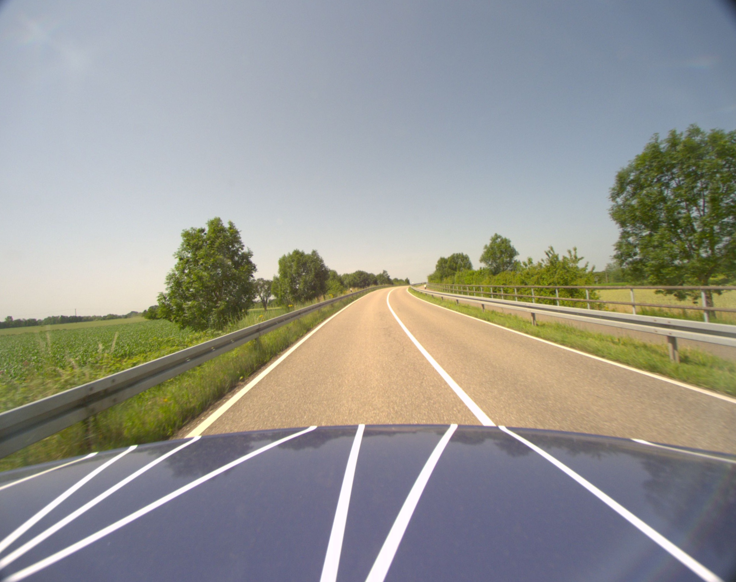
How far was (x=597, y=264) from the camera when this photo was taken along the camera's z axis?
14.6 meters

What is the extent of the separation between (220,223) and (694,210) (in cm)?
1882

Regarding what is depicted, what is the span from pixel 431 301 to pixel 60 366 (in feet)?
80.0

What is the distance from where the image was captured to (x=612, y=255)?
11314 millimetres

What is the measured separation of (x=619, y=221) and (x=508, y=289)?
11.4 meters

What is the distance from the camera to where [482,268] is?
30.4 metres

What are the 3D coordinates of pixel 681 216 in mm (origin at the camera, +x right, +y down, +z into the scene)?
(10142, -2400, 9078)

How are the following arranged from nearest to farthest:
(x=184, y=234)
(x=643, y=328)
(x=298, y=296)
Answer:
(x=643, y=328), (x=184, y=234), (x=298, y=296)

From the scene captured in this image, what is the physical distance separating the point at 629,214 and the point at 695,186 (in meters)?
1.60

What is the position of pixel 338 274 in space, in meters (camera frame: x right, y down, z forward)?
(-4.79, -2.54, 42.95)

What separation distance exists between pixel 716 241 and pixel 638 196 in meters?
2.70

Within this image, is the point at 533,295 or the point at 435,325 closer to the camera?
the point at 435,325

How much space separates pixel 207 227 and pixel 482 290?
821 inches

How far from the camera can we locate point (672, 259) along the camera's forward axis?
8921 mm

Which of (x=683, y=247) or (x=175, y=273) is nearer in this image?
(x=683, y=247)

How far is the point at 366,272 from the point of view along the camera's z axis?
75438 millimetres

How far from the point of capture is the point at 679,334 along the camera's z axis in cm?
466

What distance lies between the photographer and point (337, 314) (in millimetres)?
15847

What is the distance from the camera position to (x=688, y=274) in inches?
345

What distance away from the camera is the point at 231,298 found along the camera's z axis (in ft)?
39.0

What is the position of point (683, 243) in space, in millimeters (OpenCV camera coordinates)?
(9866, -1489, 8768)

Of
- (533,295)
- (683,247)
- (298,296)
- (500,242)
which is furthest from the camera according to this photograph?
(298,296)

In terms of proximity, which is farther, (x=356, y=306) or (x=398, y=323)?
(x=356, y=306)
